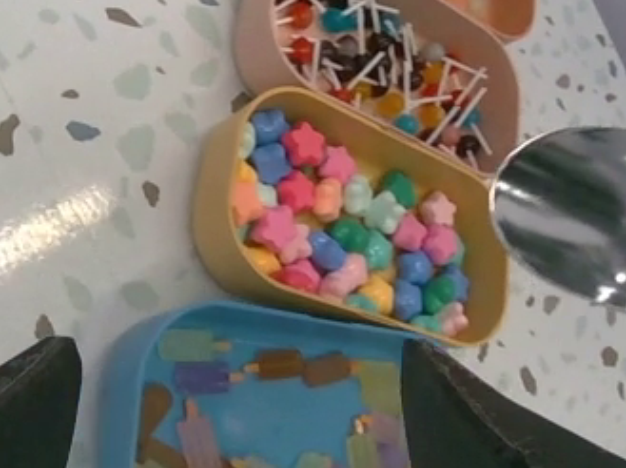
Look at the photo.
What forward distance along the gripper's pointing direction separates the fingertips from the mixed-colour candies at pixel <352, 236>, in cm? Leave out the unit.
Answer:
17.7
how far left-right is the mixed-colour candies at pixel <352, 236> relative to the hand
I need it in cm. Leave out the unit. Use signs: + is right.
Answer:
4.8
